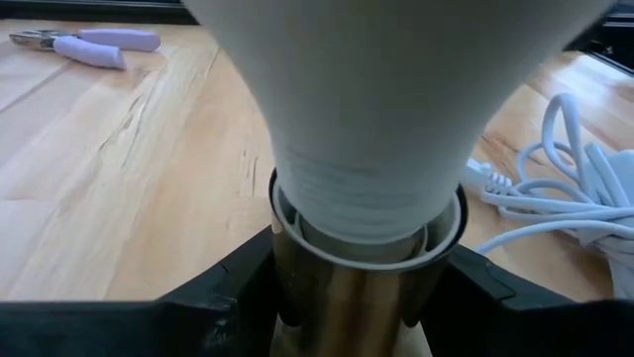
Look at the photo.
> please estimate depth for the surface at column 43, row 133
8.2 in.
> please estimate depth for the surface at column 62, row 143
8.0 in.
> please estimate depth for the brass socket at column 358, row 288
2.7 in.
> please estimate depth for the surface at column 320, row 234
2.7 in.
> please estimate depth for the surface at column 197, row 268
5.6 in.
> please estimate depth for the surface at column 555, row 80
12.9 in.
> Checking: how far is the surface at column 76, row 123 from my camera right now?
8.7 in.
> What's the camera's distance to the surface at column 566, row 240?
6.4 in.
